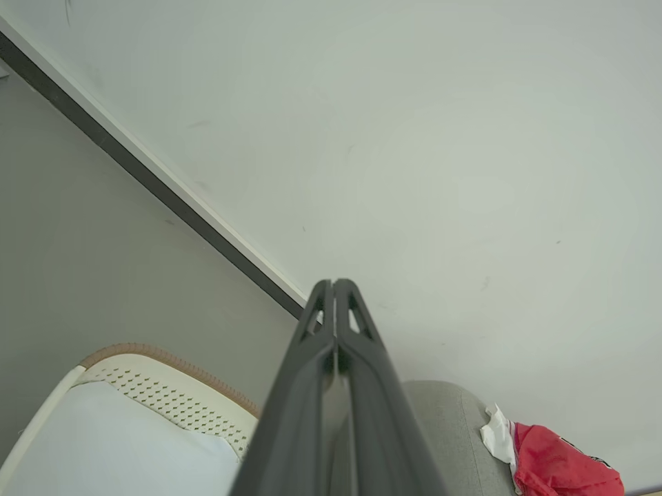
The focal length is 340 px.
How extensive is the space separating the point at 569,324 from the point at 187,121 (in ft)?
3.137

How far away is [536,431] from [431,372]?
392mm

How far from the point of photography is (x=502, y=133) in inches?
22.81

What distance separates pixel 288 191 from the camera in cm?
67.3

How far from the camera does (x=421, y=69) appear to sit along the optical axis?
1.765ft

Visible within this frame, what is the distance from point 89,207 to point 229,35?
37.1 centimetres

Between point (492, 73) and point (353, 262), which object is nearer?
point (492, 73)

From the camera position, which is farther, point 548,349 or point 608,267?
point 548,349

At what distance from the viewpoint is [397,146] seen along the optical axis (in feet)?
1.991

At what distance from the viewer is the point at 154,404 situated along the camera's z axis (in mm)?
438

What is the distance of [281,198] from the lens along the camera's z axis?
685mm

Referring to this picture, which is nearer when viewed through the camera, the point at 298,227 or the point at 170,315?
the point at 170,315

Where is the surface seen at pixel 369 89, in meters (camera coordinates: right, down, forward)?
(0.064, -0.260, 0.559)

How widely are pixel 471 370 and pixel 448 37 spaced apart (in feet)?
2.676

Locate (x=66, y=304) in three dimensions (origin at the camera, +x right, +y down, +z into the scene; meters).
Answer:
(-0.384, 0.082, 0.470)

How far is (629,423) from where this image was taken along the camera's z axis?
3.279 feet

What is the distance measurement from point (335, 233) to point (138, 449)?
1.627 ft

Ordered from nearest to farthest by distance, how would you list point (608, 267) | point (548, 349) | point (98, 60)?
point (98, 60) < point (608, 267) < point (548, 349)

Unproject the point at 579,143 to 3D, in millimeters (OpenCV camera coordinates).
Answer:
(426, -179, 576)

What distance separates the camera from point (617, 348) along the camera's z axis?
0.826 m

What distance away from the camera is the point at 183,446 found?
450mm

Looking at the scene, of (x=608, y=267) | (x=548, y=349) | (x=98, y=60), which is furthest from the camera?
(x=548, y=349)

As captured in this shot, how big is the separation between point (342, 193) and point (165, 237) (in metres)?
0.366
